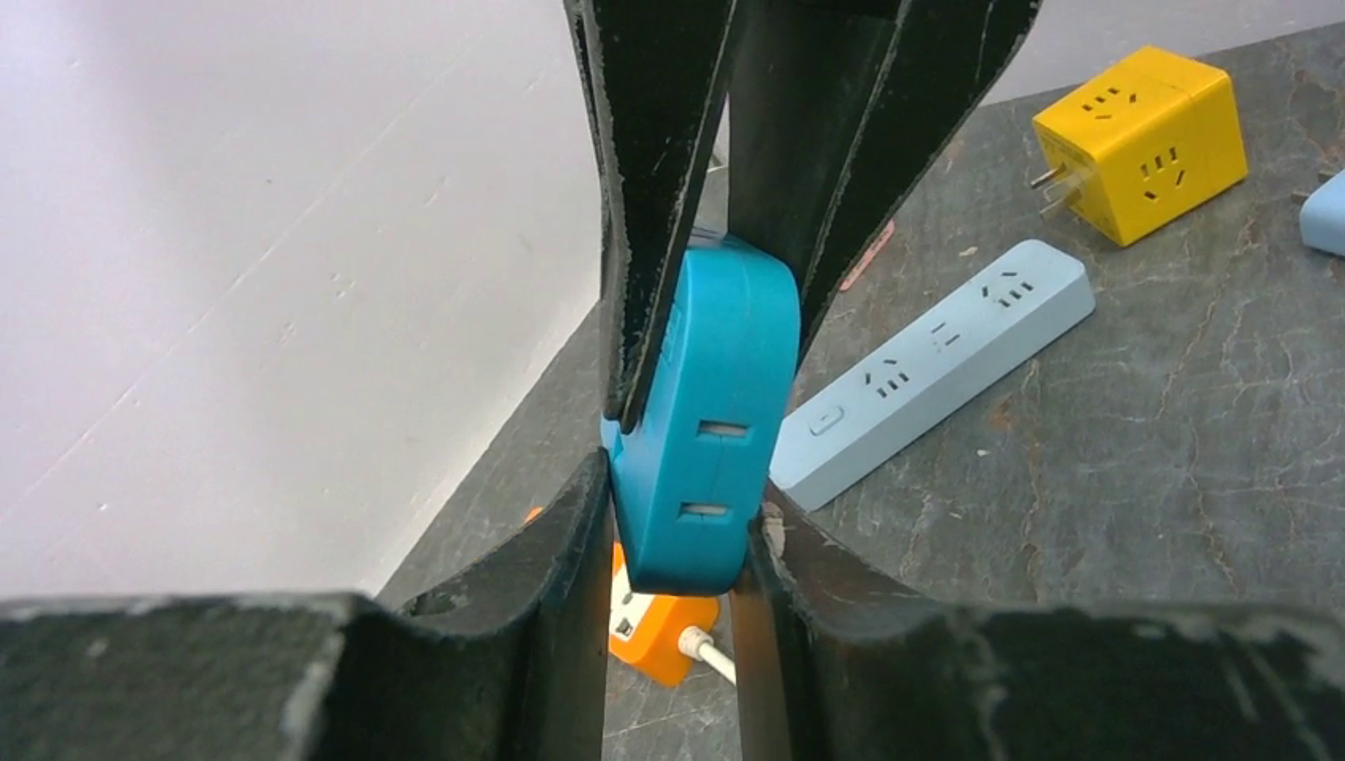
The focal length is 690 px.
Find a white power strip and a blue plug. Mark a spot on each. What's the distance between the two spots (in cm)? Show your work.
White power strip: at (1015, 308), depth ≈ 31.5 cm
Blue plug: at (1314, 214), depth ≈ 26.1 cm
Gap in the image plane ≈ 9.4 cm
Depth gap = 31.5 - 26.1 = 5.4 cm
Total distance = sqrt(gap in the image plane^2 + depth gap^2) = sqrt(9.4^2 + 5.4^2) = 10.8 cm
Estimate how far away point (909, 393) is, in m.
0.322
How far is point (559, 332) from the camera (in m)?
0.688
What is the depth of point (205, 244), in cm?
50.7
